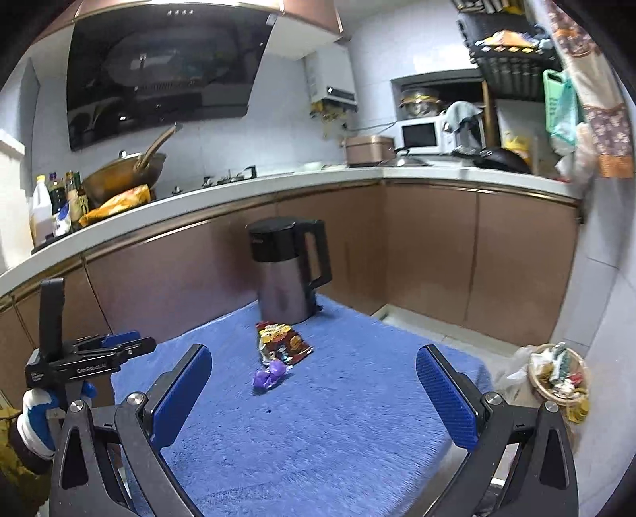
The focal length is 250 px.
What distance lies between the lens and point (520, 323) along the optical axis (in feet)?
2.500

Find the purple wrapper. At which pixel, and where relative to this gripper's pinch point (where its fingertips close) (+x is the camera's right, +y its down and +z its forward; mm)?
[270, 375], offset (-77, 136, 273)

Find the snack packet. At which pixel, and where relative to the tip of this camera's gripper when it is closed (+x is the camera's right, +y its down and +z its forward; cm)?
[281,343], offset (-6.4, 9.1, 32.7)

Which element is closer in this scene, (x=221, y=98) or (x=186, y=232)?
(x=186, y=232)

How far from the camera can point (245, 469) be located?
0.249 metres

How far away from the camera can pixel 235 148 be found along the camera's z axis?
1092mm

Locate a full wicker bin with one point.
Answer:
[559, 376]

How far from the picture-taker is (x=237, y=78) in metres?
0.812

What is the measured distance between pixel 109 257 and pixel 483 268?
1.252 meters

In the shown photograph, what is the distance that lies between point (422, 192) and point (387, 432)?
0.949 m

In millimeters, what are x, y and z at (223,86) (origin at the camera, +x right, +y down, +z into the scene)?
(-418, -876, 819)

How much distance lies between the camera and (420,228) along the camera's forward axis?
39.81 inches

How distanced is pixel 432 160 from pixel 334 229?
0.917 metres

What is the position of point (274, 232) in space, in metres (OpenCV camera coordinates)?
(-0.084, -0.095, 0.511)

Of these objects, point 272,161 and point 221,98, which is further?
point 272,161

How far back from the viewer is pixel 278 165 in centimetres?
129.2

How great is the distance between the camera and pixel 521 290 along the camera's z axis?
0.729 meters

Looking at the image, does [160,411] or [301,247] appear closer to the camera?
[160,411]

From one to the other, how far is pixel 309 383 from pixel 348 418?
10.2 centimetres

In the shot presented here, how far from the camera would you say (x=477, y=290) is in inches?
35.10
